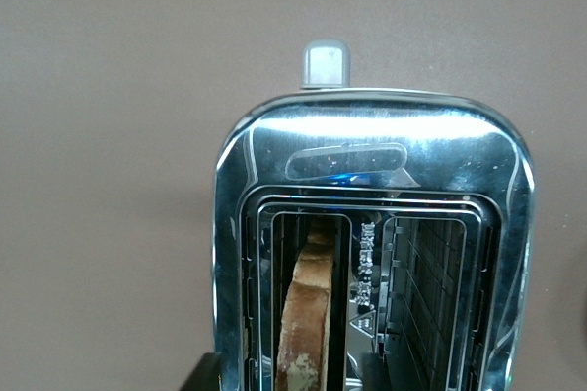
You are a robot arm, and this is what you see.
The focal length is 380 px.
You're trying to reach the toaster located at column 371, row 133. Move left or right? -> Right, no doubt.
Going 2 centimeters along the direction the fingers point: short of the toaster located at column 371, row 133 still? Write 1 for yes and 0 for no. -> 0
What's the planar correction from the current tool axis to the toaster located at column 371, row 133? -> Move the gripper 3.5 centimeters to the right and 10.2 centimeters up.
